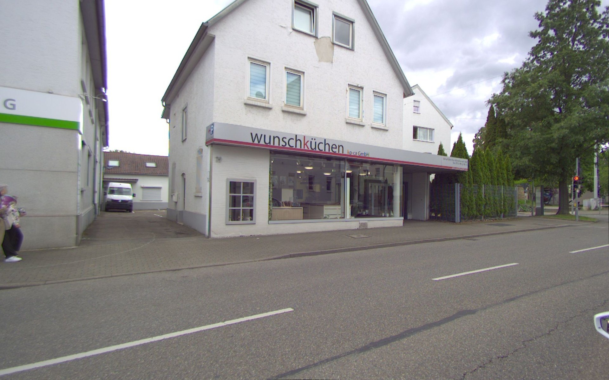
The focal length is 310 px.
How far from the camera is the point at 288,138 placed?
11.2 meters

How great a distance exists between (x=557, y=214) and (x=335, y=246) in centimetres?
2247

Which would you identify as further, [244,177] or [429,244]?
[244,177]

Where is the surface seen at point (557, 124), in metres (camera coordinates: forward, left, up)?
(21.01, -16.85, 4.37)

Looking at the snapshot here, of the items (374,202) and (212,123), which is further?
(374,202)

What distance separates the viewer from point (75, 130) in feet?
27.1

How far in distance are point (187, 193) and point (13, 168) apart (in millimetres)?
5877

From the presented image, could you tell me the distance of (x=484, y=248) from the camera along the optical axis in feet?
30.0

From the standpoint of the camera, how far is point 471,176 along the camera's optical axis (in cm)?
1862

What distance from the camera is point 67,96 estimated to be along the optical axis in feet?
26.7

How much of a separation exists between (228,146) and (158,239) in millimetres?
3547

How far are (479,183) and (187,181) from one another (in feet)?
53.1

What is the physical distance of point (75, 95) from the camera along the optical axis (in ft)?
27.6

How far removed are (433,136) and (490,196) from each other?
1676cm

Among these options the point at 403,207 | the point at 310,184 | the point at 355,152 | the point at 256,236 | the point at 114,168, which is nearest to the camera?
the point at 256,236

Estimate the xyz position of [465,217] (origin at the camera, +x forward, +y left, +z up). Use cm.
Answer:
(1826, -928, -139)

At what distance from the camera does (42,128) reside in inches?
311

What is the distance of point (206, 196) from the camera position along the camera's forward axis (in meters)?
10.3

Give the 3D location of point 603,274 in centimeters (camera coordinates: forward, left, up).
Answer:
(601, -572, -151)

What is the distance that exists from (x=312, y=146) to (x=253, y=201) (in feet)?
9.83

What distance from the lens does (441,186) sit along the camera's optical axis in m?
18.7

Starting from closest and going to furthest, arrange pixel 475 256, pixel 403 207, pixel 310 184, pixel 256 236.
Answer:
pixel 475 256 < pixel 256 236 < pixel 403 207 < pixel 310 184

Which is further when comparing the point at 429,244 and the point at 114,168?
the point at 114,168
